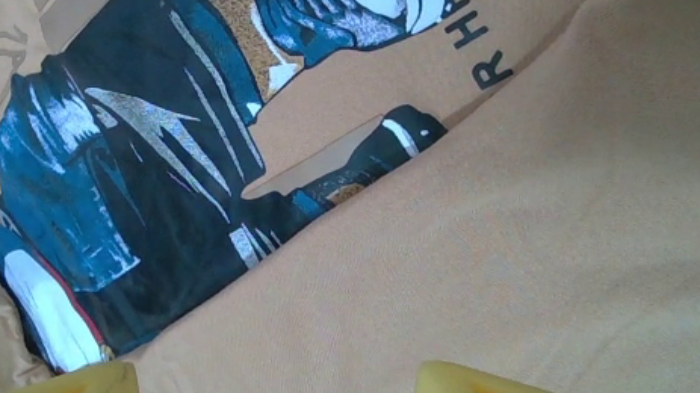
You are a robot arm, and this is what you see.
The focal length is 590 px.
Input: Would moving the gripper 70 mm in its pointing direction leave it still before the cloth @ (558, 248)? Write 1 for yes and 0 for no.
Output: 0
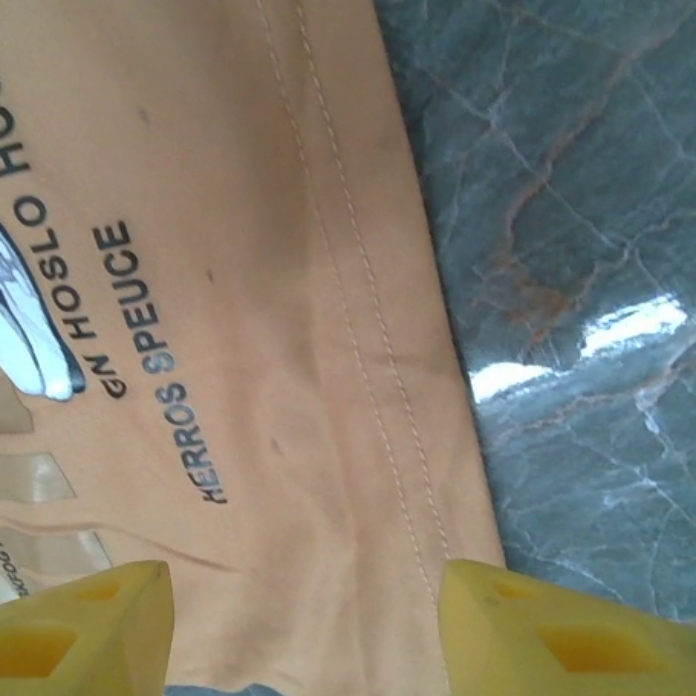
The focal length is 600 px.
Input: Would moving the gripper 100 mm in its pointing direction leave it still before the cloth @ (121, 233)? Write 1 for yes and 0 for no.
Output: 0
